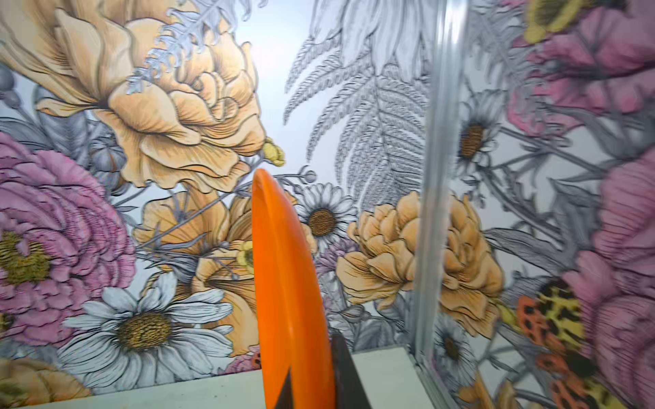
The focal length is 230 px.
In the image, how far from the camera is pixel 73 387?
0.463 meters

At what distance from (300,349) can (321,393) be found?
0.012 m

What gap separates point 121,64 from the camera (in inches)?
12.75

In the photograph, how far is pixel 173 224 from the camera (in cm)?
39.6

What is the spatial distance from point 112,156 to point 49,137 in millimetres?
81

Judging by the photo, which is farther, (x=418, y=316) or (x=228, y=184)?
(x=418, y=316)

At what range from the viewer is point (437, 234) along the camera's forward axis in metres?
0.439

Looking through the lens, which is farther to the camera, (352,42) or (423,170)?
(423,170)

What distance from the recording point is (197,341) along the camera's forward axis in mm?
471

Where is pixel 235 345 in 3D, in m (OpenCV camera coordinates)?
(-0.181, 0.256, 0.487)

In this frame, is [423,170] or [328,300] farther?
[328,300]

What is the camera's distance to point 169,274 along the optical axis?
42.1cm

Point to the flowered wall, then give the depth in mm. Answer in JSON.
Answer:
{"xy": [177, 123], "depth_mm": 354}

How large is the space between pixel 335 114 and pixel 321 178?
0.102m

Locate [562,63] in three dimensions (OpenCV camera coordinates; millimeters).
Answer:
(239, -143, 228)

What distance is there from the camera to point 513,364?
31.5cm

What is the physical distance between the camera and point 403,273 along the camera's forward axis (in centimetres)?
49.4

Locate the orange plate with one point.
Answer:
(287, 283)

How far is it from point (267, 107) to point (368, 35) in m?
0.187
